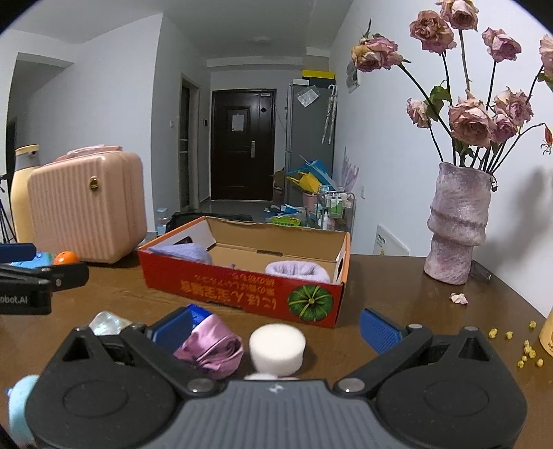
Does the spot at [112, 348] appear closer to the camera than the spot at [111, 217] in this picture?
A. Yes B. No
A
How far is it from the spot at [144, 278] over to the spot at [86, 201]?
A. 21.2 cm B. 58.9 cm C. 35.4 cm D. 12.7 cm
A
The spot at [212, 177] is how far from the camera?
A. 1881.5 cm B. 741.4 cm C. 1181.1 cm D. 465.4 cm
D
